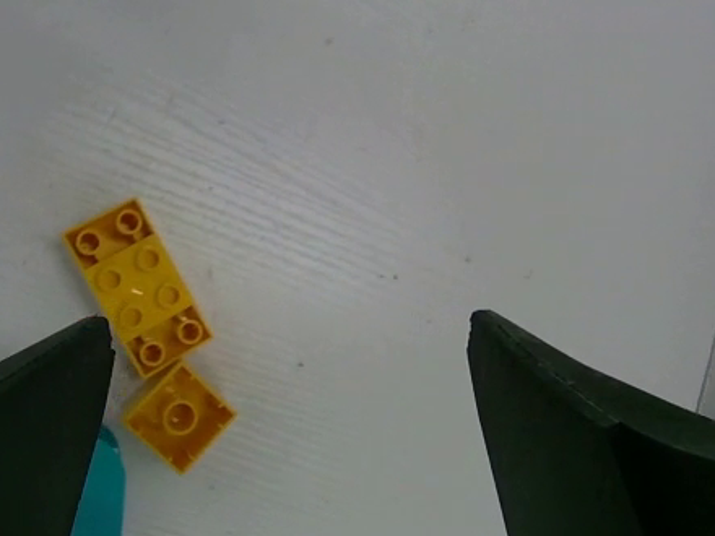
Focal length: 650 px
what's the real distance point <416, 270> to point <280, 294>
(Unit: mm) Answer: 69 mm
What's the straight distance from point <338, 384> over to point <247, 176>? (Unit: mm) Answer: 101 mm
Give me the range from the camera to point <338, 384>. (Unit: mm) Answer: 292 mm
How far off is point <416, 270> from whoever took this picture? (Unit: mm) Answer: 309 mm
Of point <164, 408> and point <436, 327>, which is a longer way from the camera? Answer: point <436, 327>
